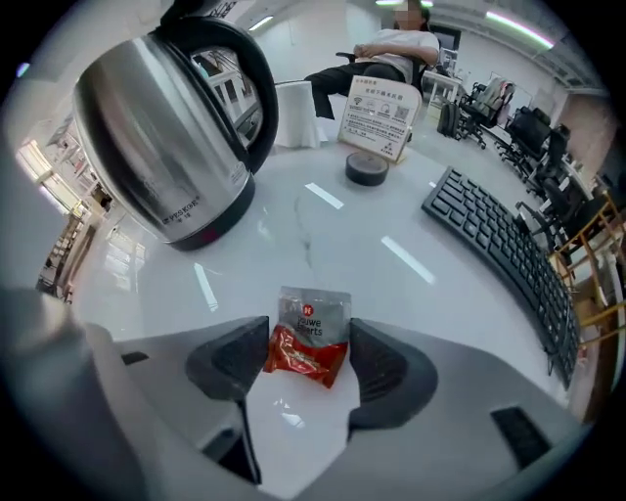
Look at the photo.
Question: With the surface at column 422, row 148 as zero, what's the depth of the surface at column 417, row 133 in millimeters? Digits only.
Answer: 179

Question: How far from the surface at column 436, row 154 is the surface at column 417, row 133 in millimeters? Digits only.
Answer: 485

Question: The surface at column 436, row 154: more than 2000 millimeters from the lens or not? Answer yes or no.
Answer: no

